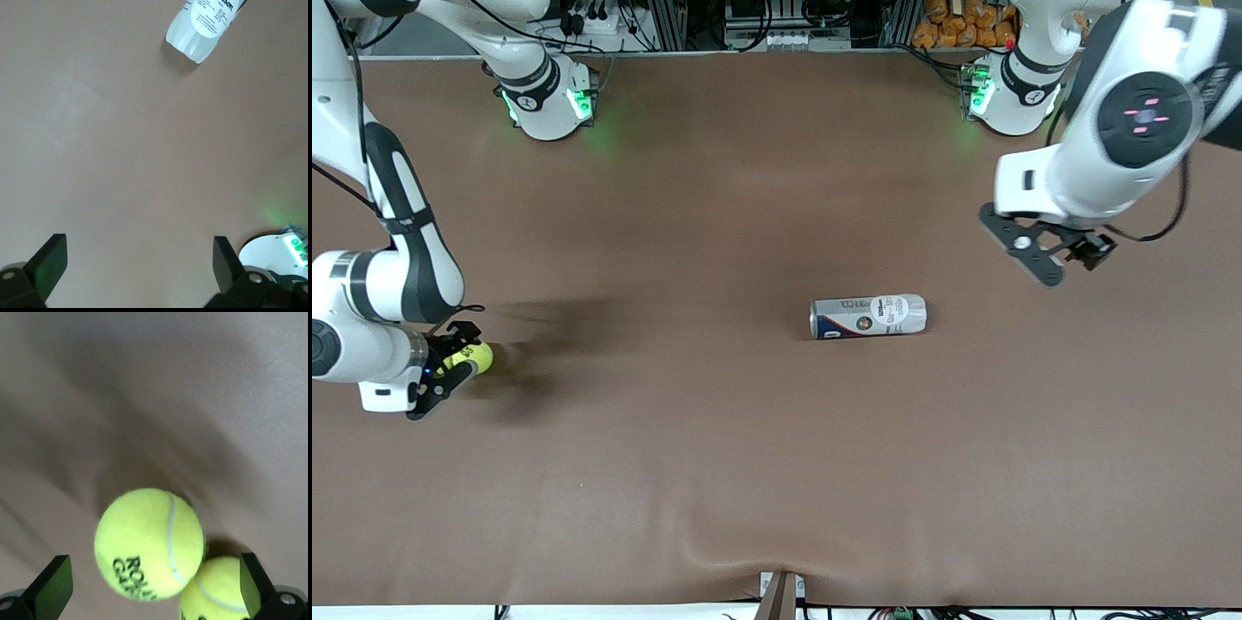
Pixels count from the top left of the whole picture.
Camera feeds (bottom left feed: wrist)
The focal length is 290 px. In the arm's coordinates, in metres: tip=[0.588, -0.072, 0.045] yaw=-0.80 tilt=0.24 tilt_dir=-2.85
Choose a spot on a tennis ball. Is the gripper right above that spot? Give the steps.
Tennis ball: pixel (150, 544)
Where the gripper would land: (155, 564)
Error right in the picture ≈ 0.000 m
Error up in the picture ≈ 0.021 m
Picture right, in the arm's axes = (cos(yaw), sin(yaw)) = (cos(-0.80), sin(-0.80)) = (0.697, -0.717)
Picture up, in the arm's axes = (-sin(yaw), cos(yaw)) = (0.717, 0.697)
Move = error right × picture right + error up × picture up = 0.000 × (0.697, -0.717) + 0.021 × (0.717, 0.697) = (0.015, 0.015) m
Target = tip + move = (0.588, -0.072) + (0.015, 0.015) = (0.603, -0.057) m
Distance to move = √(0.015² + 0.015²) = 0.021 m
Lined up (within 0.02 m)? 0.021 ≥ 0.02, so no
